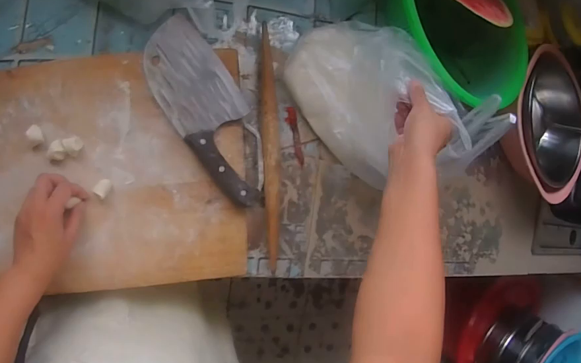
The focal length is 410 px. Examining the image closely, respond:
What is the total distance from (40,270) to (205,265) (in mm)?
215

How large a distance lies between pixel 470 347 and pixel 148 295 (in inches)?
44.01

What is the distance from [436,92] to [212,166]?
0.295m

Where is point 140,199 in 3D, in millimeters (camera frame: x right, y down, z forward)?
(-184, 21, 476)

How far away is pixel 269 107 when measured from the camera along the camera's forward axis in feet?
1.731

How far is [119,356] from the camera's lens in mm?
391

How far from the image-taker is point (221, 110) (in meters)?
0.488

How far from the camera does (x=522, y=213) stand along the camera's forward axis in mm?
792

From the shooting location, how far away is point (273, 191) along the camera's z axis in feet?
1.782

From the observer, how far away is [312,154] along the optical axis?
57.9cm

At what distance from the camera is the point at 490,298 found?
1.192 meters

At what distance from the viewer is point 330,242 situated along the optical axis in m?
0.610

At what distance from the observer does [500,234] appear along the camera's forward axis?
30.18 inches

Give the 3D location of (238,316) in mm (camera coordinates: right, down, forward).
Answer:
(-178, 482, 1387)

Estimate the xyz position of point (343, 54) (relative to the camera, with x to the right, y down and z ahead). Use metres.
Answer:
(0.075, -0.169, 0.523)
